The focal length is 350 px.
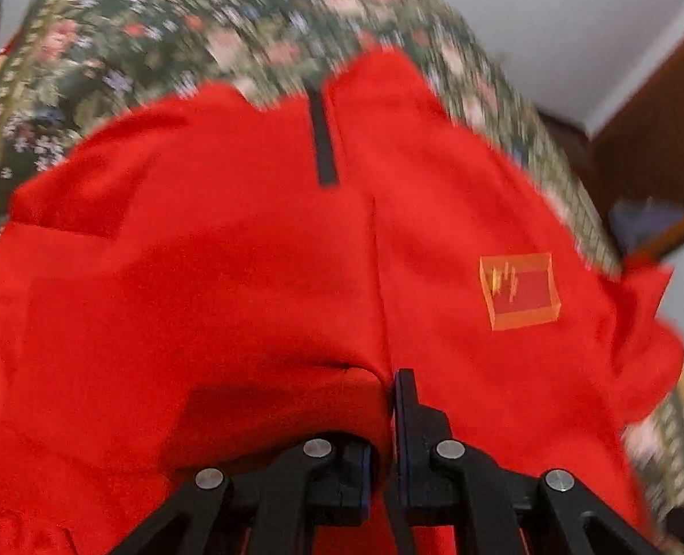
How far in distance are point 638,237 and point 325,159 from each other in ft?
5.09

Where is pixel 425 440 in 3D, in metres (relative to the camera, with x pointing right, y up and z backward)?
(0.021, -0.042, -0.082)

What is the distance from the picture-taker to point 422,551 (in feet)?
0.41

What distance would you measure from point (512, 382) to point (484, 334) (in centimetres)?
3.3

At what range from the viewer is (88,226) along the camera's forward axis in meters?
0.19

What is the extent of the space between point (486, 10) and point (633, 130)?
1091 mm

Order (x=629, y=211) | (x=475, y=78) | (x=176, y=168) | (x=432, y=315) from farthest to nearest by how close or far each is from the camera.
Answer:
1. (x=629, y=211)
2. (x=475, y=78)
3. (x=176, y=168)
4. (x=432, y=315)

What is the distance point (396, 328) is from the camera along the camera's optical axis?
0.17 metres

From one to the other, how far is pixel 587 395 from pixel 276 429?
20.1cm

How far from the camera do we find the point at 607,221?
4.218ft

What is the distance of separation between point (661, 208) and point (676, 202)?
240 mm

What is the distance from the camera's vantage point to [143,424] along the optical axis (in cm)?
12.3

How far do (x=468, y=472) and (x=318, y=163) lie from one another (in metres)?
0.18

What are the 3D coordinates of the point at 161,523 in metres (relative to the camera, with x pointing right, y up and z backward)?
(-0.039, -0.049, -0.051)

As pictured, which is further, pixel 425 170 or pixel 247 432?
pixel 425 170

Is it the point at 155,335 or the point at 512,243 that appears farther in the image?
the point at 512,243

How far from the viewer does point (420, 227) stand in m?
0.19

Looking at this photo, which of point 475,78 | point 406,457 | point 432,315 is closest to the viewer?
point 406,457

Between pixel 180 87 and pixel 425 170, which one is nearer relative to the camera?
pixel 425 170

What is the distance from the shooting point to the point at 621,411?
0.639 feet

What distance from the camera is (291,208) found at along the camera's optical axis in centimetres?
16.1

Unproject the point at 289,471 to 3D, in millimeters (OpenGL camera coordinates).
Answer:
(-13, -42, -68)

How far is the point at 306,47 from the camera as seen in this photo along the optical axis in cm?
31.2
